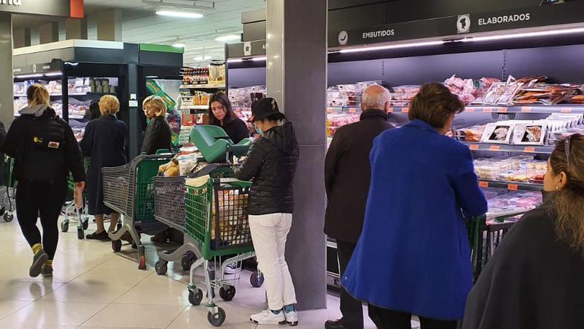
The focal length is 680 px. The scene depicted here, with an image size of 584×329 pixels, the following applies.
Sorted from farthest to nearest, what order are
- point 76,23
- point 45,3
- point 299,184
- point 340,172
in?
point 76,23
point 45,3
point 299,184
point 340,172

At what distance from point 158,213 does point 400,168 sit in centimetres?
379

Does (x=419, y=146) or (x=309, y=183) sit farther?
(x=309, y=183)

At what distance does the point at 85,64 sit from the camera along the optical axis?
37.5 ft

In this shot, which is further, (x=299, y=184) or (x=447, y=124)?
(x=299, y=184)

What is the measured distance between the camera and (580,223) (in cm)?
193

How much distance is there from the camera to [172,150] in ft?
26.4

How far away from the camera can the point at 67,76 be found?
36.7ft

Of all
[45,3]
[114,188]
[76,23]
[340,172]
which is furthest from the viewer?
[76,23]

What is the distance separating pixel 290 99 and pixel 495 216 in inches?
103

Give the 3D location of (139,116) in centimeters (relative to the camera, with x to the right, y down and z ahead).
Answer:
(-274, -86, 1207)

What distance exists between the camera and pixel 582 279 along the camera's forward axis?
1.94 meters

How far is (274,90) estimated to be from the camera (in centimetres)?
586

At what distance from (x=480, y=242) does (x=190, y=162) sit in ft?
11.2

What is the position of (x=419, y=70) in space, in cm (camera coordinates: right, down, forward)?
(126, -93, 669)

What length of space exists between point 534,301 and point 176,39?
66.9 feet

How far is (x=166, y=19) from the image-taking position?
51.0 feet

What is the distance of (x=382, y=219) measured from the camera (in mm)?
3051

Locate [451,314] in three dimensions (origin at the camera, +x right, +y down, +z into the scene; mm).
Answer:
(680, 639, 2932)

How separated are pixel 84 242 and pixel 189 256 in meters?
2.22

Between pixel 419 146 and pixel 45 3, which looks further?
pixel 45 3

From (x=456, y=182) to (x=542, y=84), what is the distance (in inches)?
107

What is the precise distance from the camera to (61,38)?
54.0 ft
